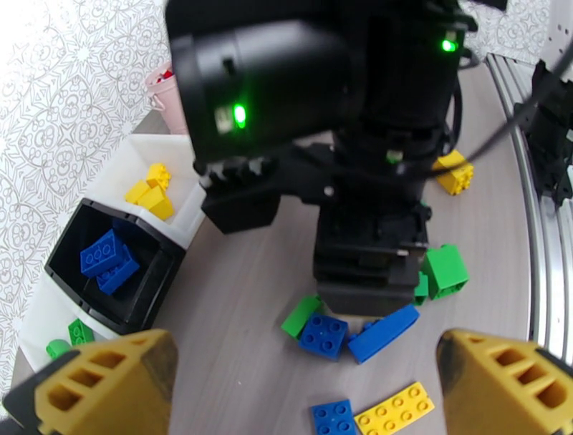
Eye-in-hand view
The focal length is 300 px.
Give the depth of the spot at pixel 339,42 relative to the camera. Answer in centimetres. 8 centimetres
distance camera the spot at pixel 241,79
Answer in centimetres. 8 centimetres
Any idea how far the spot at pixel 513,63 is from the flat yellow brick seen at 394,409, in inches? 27 inches
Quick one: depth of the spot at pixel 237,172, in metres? 0.17 metres
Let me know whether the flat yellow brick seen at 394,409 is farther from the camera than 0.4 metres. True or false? False
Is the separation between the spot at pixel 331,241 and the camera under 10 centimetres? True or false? False
